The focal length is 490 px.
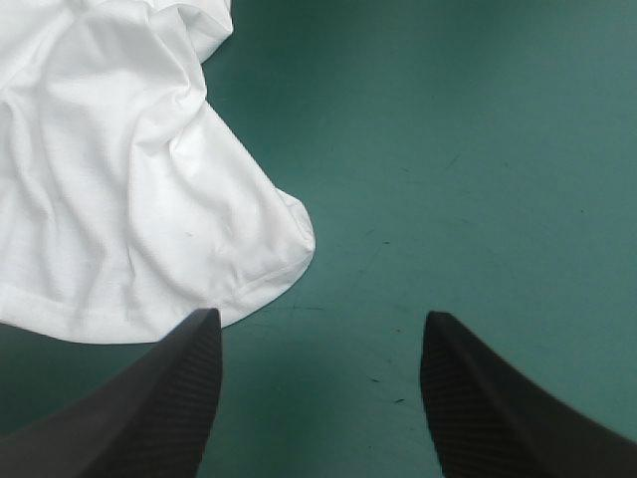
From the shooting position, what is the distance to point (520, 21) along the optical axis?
0.397 metres

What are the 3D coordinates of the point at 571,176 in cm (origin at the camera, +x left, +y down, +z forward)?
(-18.4, -2.8, 35.9)

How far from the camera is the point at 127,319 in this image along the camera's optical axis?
30.4 centimetres

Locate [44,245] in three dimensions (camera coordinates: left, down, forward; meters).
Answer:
(0.172, 0.018, 0.312)

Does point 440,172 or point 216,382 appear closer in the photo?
point 216,382

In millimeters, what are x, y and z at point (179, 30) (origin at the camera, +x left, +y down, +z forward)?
(102, -138, 367)

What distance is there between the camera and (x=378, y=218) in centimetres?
33.7

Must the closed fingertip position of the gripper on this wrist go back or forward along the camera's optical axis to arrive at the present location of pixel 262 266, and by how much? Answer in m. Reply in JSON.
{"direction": "forward", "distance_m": 0.194}

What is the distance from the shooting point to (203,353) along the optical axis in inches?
4.07

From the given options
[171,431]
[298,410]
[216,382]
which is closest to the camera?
[171,431]

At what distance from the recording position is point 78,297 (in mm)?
305

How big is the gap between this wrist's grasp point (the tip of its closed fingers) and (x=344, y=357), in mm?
196

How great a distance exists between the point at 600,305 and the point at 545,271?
4.1 centimetres

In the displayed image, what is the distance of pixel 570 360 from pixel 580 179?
129mm

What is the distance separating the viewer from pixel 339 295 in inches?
12.58

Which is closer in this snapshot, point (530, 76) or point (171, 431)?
point (171, 431)

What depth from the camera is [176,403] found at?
0.291 feet

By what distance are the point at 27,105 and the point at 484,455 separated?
1.183 feet

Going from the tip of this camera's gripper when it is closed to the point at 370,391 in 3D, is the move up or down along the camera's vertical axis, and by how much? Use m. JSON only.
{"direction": "down", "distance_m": 0.076}

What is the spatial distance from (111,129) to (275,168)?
11.4cm

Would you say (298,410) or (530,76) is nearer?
(298,410)

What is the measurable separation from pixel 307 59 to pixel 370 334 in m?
0.205

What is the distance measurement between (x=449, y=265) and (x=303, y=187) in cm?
11.2

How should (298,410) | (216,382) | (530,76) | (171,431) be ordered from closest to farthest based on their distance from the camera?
(171,431) → (216,382) → (298,410) → (530,76)

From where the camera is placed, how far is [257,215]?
12.84 inches

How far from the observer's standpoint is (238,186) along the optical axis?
332 millimetres

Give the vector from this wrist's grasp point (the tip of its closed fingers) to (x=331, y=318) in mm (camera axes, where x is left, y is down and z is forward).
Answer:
(-8, 33, 193)
